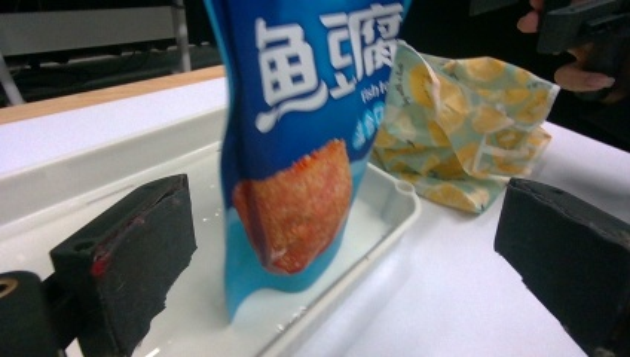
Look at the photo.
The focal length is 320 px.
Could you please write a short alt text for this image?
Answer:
A robot gripper's view of a blue snack package at a white tray.
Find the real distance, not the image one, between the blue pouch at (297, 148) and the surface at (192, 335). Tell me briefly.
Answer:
roughly 12.7 centimetres
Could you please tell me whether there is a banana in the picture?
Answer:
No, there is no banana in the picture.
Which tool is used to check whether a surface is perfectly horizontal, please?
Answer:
A spirit level
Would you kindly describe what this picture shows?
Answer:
A blue snack package with white lettering stands over a white tray between two dark gripper jaws, with a crumpled lemon-patterned bag on the white table behind it.
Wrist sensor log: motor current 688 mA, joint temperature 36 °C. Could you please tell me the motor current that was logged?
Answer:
The logged motor current is 688 mA.
